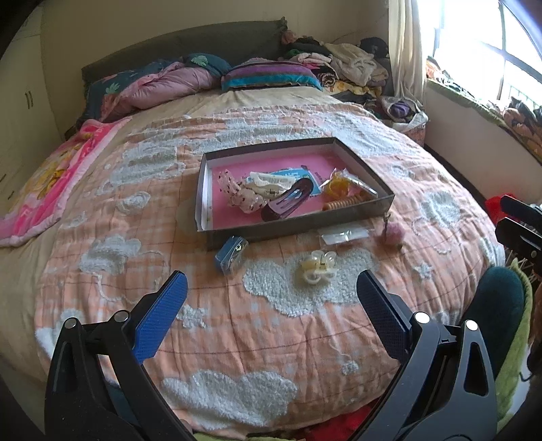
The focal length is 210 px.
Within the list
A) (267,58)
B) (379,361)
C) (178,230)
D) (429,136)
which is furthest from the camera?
(267,58)

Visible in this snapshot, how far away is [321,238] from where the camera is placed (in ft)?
0.898

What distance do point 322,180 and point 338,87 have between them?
1.522 meters

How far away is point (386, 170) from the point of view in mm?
410

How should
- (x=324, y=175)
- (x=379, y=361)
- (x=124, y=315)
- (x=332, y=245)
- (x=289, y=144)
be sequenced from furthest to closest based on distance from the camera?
(x=289, y=144)
(x=324, y=175)
(x=332, y=245)
(x=379, y=361)
(x=124, y=315)

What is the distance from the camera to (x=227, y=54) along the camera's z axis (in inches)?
58.47

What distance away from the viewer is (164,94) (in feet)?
3.291

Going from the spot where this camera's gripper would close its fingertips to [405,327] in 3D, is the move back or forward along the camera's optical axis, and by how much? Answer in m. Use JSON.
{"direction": "back", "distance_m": 0.071}

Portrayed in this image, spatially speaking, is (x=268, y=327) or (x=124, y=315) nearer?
(x=124, y=315)

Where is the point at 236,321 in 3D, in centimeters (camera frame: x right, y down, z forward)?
(-3.8, 11.7, 20.9)

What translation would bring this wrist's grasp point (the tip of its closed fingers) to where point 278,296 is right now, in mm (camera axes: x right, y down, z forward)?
(10, 59, 102)

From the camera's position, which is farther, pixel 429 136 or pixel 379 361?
pixel 429 136

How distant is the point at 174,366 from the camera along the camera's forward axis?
17.0cm

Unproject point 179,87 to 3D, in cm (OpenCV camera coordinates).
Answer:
(-56.5, -79.5, 102.2)

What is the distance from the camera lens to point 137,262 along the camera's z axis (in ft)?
0.836

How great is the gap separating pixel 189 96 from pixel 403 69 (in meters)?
1.767

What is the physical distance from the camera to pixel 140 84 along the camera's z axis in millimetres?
880

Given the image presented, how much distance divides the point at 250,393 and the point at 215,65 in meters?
1.489

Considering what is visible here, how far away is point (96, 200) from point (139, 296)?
1.048 ft

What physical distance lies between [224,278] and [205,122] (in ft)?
1.895

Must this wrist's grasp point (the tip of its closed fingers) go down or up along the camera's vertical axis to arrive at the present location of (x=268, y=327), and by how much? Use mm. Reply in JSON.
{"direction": "down", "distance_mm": 86}

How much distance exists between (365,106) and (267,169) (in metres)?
1.518

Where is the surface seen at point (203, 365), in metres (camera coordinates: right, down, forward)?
(-0.072, 0.160, 0.175)

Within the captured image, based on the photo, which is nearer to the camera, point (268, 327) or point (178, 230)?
point (268, 327)

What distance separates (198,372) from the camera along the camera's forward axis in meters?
0.169

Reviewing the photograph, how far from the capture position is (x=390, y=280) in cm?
23.6

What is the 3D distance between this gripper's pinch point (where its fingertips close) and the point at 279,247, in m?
0.149
